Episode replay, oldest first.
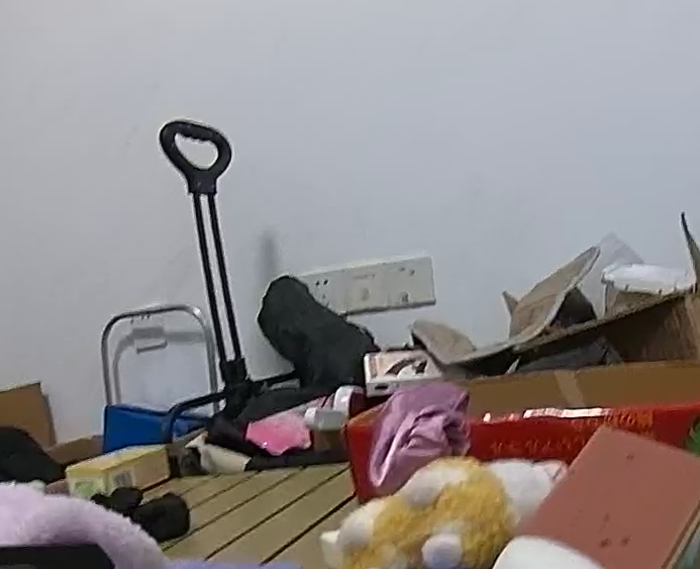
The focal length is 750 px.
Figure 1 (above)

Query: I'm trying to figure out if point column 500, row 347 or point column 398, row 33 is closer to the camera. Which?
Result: point column 500, row 347
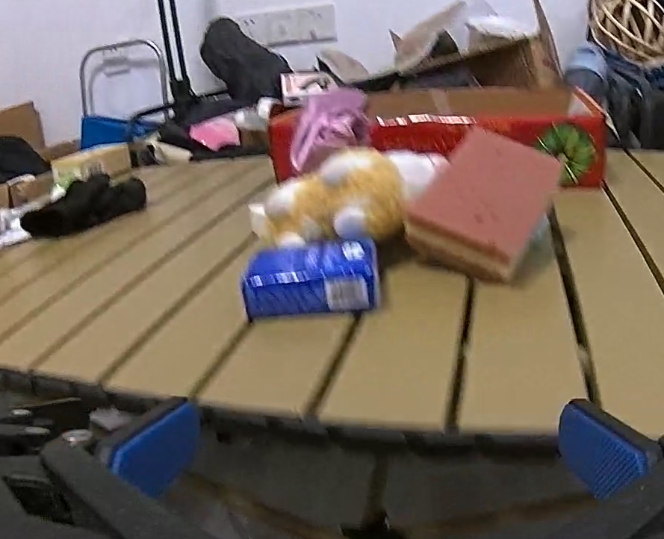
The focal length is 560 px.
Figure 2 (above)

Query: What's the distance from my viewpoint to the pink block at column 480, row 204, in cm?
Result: 33.3
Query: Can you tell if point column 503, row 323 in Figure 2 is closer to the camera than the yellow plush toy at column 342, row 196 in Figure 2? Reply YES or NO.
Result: YES
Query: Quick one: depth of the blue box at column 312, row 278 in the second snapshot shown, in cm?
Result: 30.5
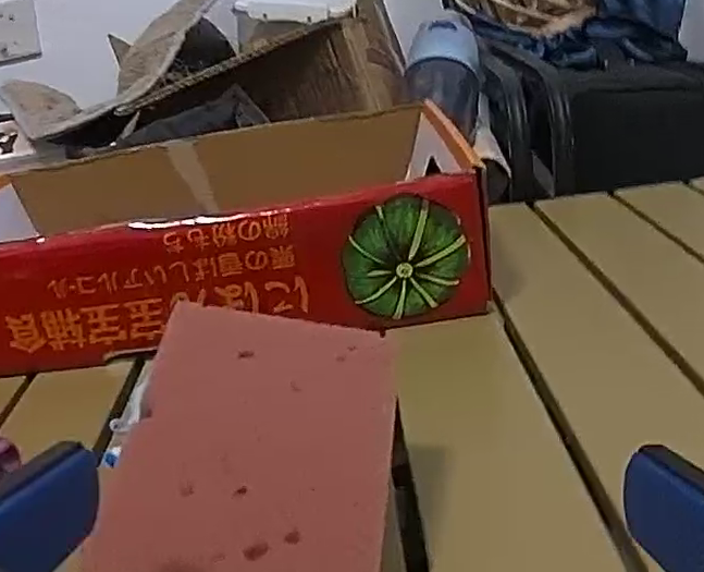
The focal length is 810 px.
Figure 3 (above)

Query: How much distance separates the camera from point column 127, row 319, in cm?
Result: 38.5
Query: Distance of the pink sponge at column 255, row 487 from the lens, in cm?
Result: 20.1
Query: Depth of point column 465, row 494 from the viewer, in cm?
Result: 25.7
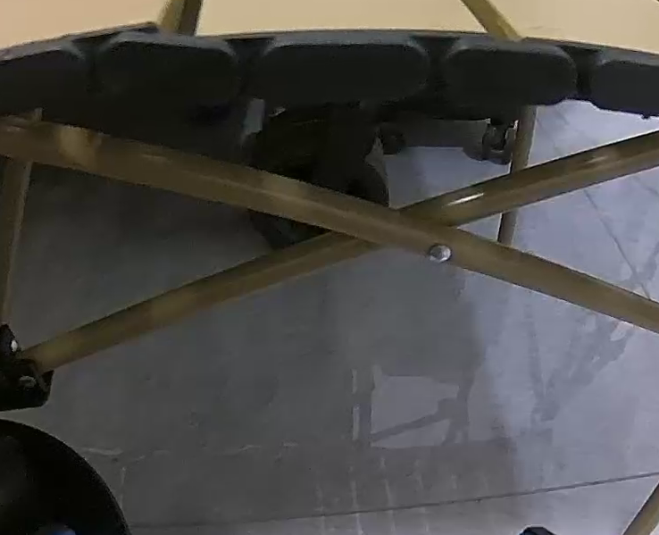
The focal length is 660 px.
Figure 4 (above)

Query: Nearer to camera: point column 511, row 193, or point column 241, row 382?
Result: point column 511, row 193
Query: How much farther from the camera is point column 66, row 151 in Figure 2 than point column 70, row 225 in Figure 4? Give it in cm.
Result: 54.3
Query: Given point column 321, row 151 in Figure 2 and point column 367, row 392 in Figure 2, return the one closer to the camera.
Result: point column 367, row 392 in Figure 2
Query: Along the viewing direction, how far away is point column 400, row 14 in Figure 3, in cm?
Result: 109.4
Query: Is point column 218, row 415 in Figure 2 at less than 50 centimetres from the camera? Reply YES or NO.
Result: YES
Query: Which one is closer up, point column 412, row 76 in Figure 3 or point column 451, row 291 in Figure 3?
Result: point column 451, row 291 in Figure 3
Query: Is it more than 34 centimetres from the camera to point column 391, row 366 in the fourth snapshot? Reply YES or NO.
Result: YES
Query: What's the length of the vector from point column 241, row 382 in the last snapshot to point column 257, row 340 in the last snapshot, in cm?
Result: 6.1
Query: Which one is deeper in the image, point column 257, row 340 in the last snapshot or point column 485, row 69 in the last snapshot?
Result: point column 257, row 340 in the last snapshot
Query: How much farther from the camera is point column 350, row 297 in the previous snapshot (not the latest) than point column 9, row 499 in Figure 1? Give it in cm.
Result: 19.8
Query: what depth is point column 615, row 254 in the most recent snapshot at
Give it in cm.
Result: 85.8
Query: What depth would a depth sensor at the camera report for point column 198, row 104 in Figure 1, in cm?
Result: 158.1
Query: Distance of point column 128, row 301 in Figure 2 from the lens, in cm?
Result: 36.7
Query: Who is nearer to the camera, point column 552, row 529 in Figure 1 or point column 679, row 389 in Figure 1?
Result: point column 552, row 529 in Figure 1
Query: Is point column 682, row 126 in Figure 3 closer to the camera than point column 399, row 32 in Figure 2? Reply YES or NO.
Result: YES
